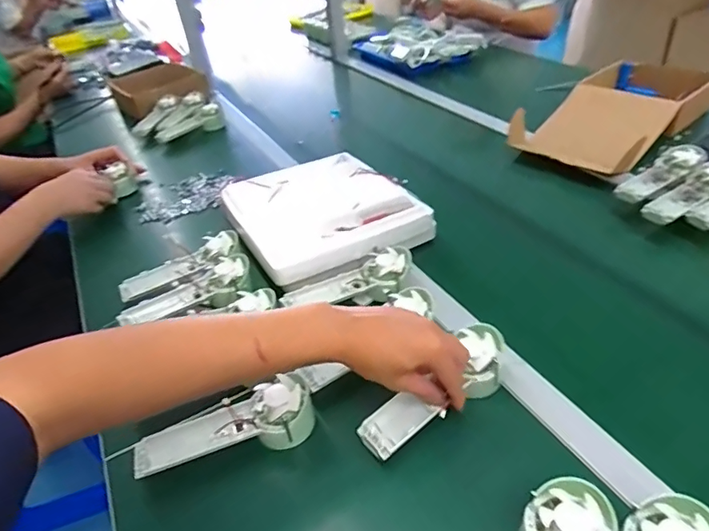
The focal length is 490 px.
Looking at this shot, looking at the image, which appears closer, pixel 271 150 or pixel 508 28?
pixel 271 150

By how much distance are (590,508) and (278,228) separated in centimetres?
52.9

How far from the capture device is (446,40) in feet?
4.132

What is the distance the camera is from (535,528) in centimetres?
37.9

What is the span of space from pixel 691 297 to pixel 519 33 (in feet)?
3.560

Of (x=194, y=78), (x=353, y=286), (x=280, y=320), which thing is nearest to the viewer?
(x=280, y=320)

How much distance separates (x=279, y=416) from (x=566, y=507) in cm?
26.0

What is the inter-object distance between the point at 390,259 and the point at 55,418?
40.7 centimetres

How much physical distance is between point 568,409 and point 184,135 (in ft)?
3.273

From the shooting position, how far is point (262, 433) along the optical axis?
0.483m

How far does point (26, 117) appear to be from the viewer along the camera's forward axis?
1.389 metres

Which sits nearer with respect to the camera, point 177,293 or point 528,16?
point 177,293

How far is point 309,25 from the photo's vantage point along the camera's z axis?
5.510 ft

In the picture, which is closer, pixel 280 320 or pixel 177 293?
pixel 280 320

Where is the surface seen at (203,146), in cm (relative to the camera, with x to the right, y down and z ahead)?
(-35.6, -28.1, 115.6)

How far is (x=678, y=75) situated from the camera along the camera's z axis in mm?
1019

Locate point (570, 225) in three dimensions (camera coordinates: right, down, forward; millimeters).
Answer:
(376, -69, 853)

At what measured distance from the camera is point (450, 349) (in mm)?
448

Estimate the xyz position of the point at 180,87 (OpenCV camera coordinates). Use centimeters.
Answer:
(-45.6, -46.7, 128.3)

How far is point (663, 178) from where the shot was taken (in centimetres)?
76.2

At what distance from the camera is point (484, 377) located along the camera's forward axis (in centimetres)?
49.7

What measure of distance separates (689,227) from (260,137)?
0.937 m

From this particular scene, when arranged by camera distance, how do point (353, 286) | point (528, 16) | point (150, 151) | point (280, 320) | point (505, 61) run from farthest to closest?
point (505, 61) → point (528, 16) → point (150, 151) → point (353, 286) → point (280, 320)
